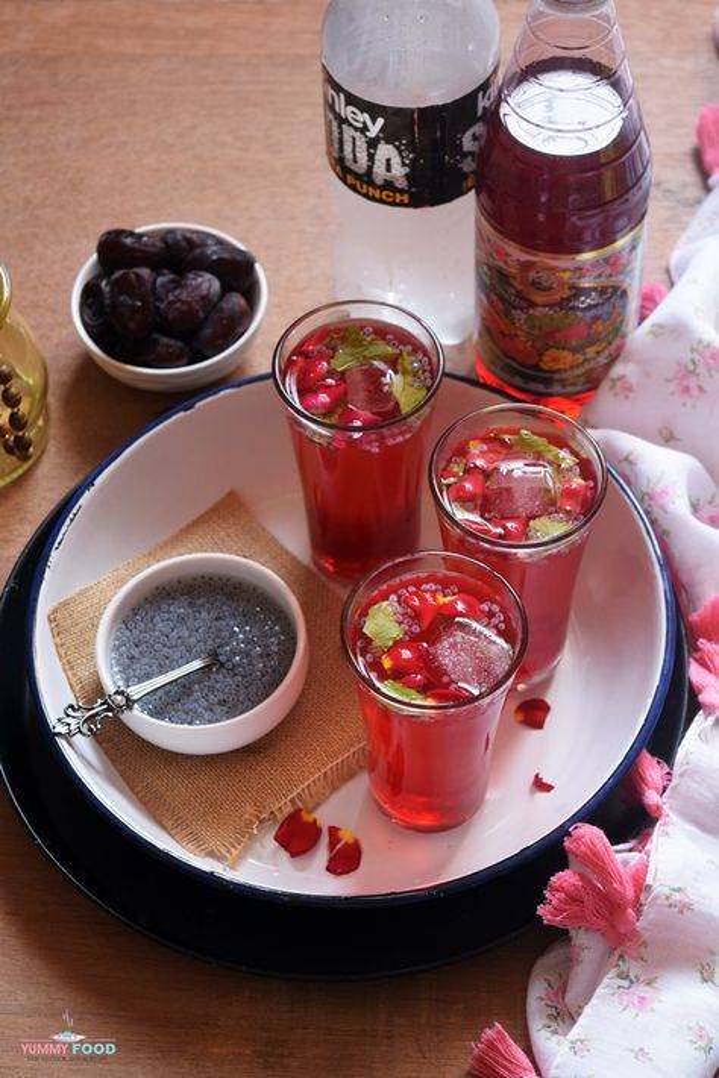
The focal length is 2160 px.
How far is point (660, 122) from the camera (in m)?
1.157
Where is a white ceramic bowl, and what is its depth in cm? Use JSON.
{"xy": [225, 727], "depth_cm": 90.5}
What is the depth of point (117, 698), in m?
0.914
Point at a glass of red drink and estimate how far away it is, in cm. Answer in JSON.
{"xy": [521, 511], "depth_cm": 90.8}
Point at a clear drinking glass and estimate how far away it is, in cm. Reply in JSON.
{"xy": [358, 428], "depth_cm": 91.7}
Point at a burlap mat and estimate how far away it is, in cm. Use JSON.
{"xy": [248, 770], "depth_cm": 92.0}
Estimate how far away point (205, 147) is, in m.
1.165
